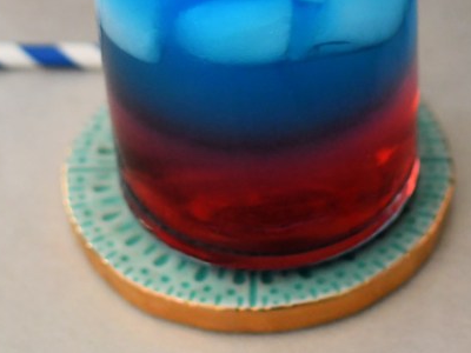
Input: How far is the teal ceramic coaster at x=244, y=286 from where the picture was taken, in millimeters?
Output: ~651 mm
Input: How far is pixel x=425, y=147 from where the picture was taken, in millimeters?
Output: ~692 mm
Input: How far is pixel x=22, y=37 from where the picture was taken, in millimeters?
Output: ~749 mm
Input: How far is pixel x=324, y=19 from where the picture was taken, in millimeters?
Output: ~623 mm
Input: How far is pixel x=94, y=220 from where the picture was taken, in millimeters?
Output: ~672 mm
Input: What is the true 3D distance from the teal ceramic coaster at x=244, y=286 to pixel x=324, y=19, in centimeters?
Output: ~7.6 cm
